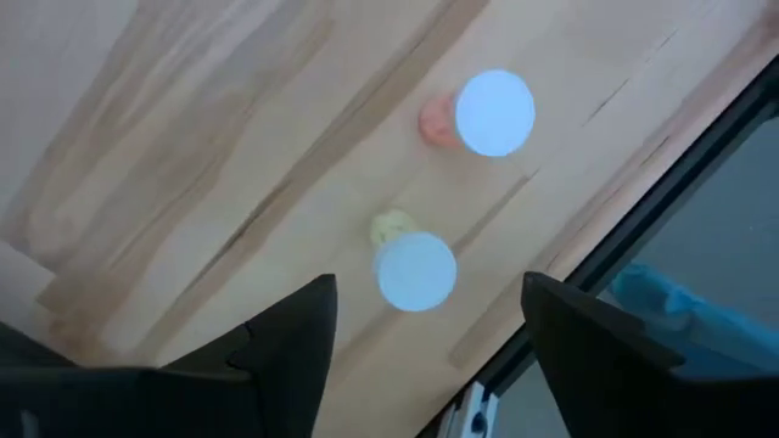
For the gripper to distance itself from the pinkish bottle seen at (x=481, y=112), does it need to move left or right?
Answer:
left
camera frame: the location of the pinkish bottle seen at (x=481, y=112) relative to the yellowish bottle seen at (x=413, y=260), as left/right, up/down, forward/back distances? Measure in cm.
Answer:
2.0 centimetres to the right, then 4.9 centimetres up, then 2.4 centimetres back
